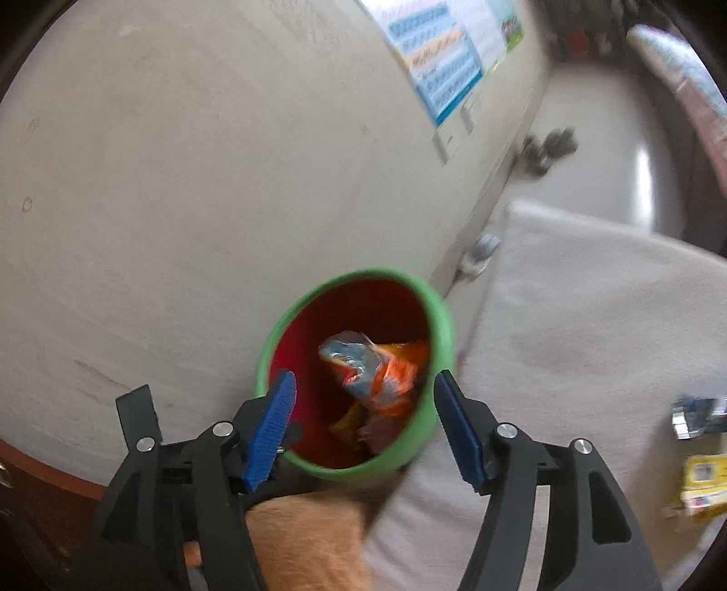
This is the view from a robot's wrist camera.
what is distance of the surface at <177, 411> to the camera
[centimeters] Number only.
38.4
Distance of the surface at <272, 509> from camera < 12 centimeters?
no
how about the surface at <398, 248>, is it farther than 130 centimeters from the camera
no
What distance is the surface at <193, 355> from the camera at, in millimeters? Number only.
382
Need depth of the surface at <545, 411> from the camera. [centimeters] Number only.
18.8
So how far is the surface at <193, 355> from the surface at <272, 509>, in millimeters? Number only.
279
